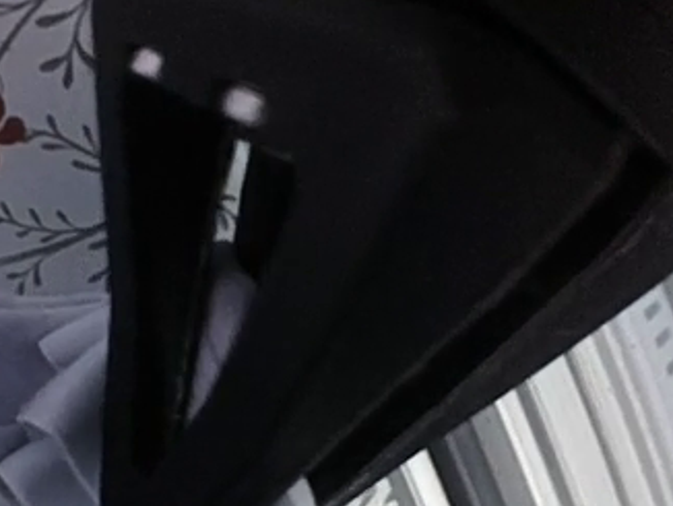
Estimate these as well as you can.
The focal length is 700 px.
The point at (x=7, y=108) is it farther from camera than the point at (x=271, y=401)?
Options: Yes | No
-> Yes
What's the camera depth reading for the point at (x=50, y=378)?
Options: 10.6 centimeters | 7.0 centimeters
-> 10.6 centimeters
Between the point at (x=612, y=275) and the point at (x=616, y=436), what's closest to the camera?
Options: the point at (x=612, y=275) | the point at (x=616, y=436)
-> the point at (x=612, y=275)
